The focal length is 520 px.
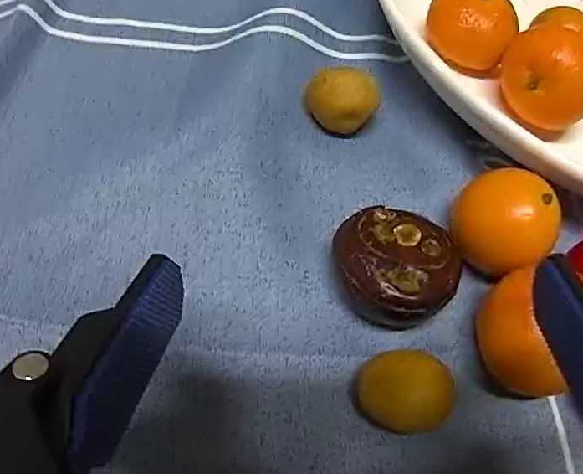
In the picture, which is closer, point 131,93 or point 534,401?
point 534,401

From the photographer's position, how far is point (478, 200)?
0.161 metres

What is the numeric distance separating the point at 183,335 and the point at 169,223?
0.040 m

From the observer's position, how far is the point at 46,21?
20.7 cm

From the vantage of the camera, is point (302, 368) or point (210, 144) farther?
point (210, 144)

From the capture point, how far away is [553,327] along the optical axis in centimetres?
9.8

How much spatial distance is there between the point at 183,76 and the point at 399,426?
0.157 m

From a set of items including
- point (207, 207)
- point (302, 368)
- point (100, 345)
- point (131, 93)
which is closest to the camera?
point (100, 345)

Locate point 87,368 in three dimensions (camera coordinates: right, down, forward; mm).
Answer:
(-34, 23, 80)

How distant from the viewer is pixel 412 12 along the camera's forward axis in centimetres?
23.2

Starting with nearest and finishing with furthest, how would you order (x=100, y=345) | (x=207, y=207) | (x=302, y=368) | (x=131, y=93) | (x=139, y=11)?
1. (x=100, y=345)
2. (x=302, y=368)
3. (x=207, y=207)
4. (x=131, y=93)
5. (x=139, y=11)

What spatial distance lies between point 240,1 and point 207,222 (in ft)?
0.419

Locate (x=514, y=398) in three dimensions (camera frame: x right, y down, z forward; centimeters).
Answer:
(7.1, 5.7, 15.5)

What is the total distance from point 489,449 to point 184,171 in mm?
140

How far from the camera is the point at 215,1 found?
235 millimetres

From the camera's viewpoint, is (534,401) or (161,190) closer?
(534,401)

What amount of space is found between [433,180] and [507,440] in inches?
4.03

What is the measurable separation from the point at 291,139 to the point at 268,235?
43 millimetres

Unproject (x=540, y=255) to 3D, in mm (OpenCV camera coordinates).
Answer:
(81, 9, 157)

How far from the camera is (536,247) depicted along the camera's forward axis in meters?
0.155

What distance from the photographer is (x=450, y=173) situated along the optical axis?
19.6 cm

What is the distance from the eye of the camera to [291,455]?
14.1cm

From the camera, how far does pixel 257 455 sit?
14.0 centimetres
